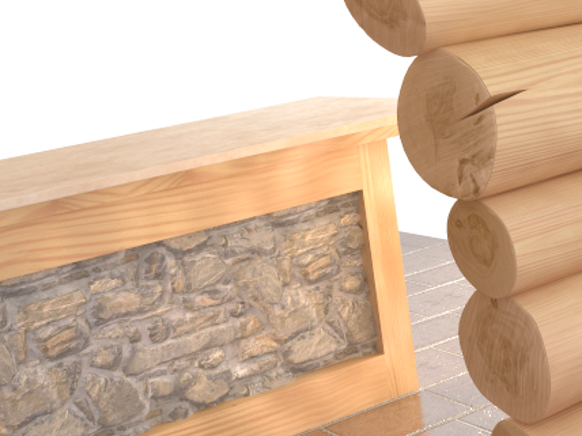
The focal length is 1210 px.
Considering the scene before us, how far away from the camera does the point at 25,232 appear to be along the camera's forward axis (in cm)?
445

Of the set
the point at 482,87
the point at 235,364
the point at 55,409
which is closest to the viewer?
the point at 482,87

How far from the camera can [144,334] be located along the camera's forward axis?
4.83m

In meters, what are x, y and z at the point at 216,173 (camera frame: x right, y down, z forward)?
(-0.29, -0.18, 4.78)

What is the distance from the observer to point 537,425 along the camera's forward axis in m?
3.72

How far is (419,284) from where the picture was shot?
718 centimetres

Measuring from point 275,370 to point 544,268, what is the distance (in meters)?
1.87

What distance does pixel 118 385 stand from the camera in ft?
15.6

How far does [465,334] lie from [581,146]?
28.1 inches

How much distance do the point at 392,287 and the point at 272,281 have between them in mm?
592

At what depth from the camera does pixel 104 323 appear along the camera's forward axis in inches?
185

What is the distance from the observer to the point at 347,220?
5.25 m

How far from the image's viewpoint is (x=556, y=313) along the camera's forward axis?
3.58 meters

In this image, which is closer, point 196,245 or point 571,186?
point 571,186

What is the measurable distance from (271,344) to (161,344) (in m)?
0.50

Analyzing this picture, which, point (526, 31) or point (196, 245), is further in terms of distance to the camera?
point (196, 245)

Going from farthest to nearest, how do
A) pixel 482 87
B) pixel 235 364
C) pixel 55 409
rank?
pixel 235 364
pixel 55 409
pixel 482 87

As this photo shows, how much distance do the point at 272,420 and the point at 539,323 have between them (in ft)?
5.95

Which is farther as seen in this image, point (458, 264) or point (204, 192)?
point (204, 192)

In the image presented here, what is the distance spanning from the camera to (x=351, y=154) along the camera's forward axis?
5162 millimetres

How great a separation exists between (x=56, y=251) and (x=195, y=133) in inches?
43.3

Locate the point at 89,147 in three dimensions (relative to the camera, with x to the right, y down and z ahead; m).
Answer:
(-0.91, -0.32, 5.44)

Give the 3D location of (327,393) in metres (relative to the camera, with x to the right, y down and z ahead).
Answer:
(0.15, 0.74, 5.22)
